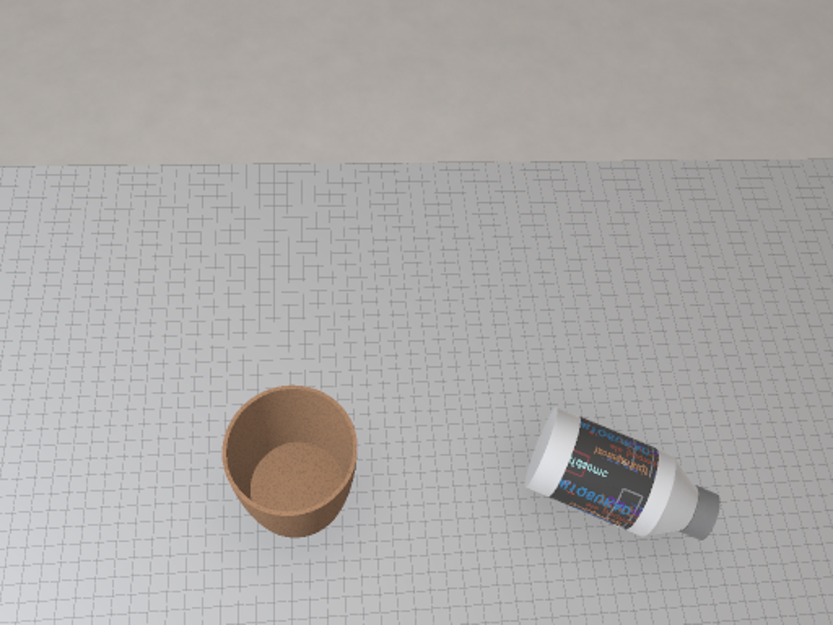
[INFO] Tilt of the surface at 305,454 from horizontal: 0°
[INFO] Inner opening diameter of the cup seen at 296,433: 7 cm
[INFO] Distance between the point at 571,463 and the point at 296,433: 17 cm
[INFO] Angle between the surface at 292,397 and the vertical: 1°
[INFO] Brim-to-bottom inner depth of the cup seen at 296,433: 8 cm
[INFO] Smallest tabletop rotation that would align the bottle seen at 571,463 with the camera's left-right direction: 22°
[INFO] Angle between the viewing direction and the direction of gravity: 27°
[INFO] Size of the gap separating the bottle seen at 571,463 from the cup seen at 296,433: 11 cm
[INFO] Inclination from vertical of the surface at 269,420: 3°
